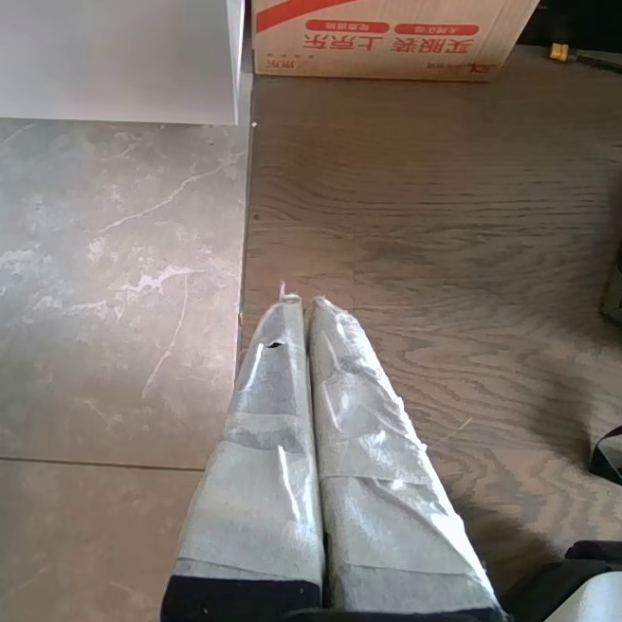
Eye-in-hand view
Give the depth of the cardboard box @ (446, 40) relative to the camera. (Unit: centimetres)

about 70.5 centimetres

